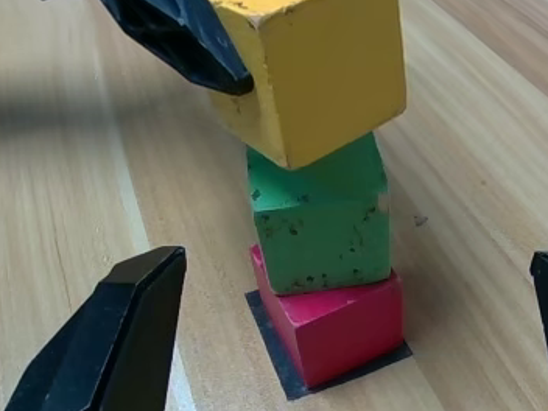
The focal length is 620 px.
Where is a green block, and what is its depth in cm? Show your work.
Location: (321, 214)
Endpoints: (256, 222), (388, 207)
Size in the image = √((388 − 256)² + (222 − 207)²) = 133 px
Real size ≈ 3.9 cm
Depth = focal length × real size ÷ size in the image = 620 × 3.9 ÷ 133 = 18.2 cm
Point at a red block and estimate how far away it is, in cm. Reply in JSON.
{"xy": [332, 330], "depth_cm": 20.4}
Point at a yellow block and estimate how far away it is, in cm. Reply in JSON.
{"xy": [307, 14], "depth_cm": 13.8}
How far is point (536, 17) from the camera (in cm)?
37.5
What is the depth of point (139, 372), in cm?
9.9
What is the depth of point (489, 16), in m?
0.38
